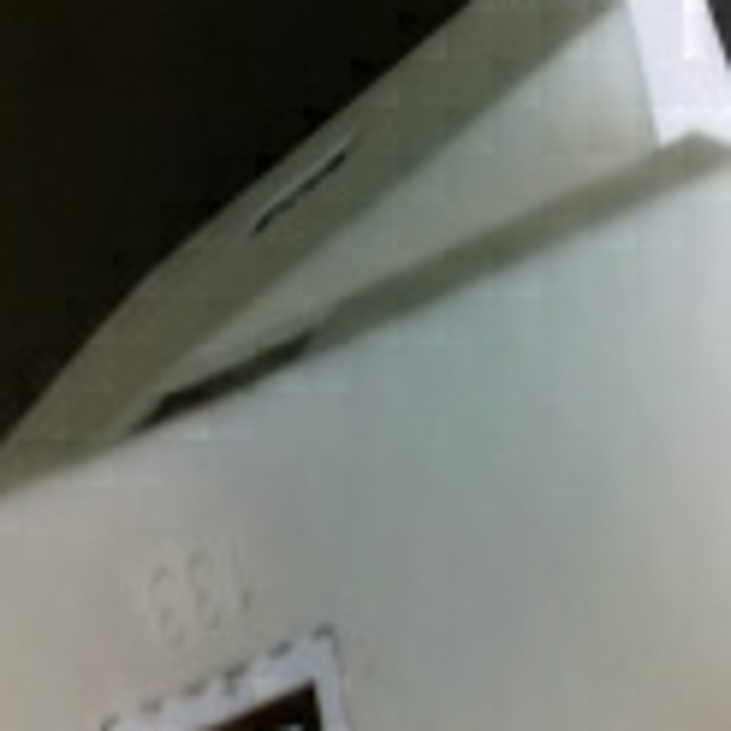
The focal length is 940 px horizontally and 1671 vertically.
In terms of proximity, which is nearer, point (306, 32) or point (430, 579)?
point (430, 579)

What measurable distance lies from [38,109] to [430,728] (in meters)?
0.205

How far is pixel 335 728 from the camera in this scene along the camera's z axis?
0.098 metres

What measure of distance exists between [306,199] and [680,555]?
0.092 m

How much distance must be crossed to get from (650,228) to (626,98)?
31mm

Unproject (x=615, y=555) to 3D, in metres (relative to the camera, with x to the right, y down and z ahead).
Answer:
(0.025, 0.011, 0.093)

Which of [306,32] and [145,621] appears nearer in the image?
[145,621]

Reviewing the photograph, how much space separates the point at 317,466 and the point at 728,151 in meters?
0.044

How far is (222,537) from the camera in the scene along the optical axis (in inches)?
3.83

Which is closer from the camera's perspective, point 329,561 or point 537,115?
point 329,561

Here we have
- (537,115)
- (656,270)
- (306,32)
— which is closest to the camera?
(656,270)

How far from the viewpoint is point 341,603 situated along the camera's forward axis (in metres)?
0.097

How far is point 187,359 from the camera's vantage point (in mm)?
122

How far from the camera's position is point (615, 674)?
0.309 ft

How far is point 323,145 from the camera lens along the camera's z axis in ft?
0.719

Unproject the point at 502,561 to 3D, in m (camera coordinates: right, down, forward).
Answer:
(0.014, 0.011, 0.094)

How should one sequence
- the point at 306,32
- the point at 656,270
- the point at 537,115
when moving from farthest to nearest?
the point at 306,32
the point at 537,115
the point at 656,270

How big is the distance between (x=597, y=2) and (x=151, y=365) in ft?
0.220

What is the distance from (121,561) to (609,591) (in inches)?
1.96

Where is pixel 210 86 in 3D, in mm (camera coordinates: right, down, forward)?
(-42, -43, 262)

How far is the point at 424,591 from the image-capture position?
0.095m

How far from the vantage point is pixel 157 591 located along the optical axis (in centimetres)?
9.9

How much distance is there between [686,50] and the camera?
8.60 inches
